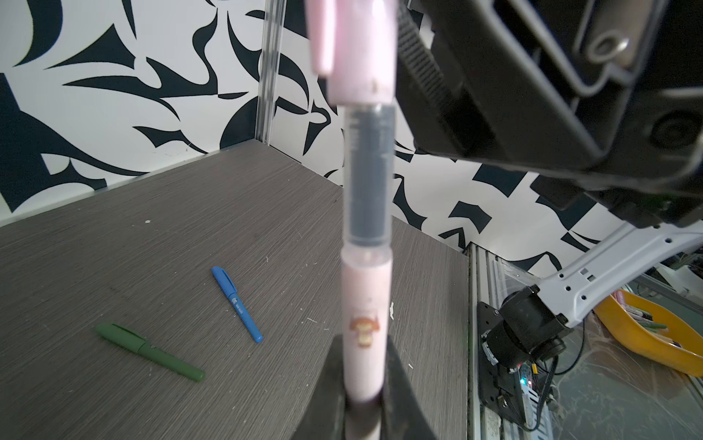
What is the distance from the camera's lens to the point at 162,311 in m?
0.334

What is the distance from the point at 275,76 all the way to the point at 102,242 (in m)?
0.564

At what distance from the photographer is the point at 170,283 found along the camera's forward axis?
1.197ft

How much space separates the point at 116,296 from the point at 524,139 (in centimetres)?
47.3

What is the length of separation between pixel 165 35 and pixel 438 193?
0.690 meters

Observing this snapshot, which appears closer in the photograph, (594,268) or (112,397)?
(112,397)

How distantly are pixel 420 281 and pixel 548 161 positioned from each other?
1.657ft

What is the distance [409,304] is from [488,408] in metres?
0.184

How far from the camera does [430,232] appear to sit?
0.753 metres

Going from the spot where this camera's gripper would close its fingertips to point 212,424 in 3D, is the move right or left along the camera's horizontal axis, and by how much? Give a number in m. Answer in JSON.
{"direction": "left", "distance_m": 0.162}

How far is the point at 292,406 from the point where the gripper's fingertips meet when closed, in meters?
0.287

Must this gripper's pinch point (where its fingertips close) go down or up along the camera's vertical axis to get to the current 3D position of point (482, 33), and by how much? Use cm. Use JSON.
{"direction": "up", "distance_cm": 8.2}

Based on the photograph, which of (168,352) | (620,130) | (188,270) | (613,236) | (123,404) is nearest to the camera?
(620,130)

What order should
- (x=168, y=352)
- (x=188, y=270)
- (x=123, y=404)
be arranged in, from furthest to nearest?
1. (x=188, y=270)
2. (x=168, y=352)
3. (x=123, y=404)

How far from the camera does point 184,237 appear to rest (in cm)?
43.0

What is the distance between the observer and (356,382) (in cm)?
5.9

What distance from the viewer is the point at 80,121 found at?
40.9 cm

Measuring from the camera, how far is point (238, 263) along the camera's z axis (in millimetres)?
427

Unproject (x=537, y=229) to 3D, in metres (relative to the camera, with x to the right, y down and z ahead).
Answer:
(0.460, 0.047, 0.638)

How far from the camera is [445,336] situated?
0.454 meters

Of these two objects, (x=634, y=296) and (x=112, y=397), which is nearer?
(x=112, y=397)

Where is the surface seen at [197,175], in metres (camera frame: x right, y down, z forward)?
(-0.374, -0.075, 0.561)

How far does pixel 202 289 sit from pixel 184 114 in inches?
15.98

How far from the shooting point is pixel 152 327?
0.317m

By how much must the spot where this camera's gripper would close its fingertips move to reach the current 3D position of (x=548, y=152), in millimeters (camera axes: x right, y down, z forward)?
(50, -65, -29)

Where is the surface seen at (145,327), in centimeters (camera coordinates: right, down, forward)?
(-27.6, 14.1, 31.3)

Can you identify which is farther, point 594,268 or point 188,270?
point 188,270
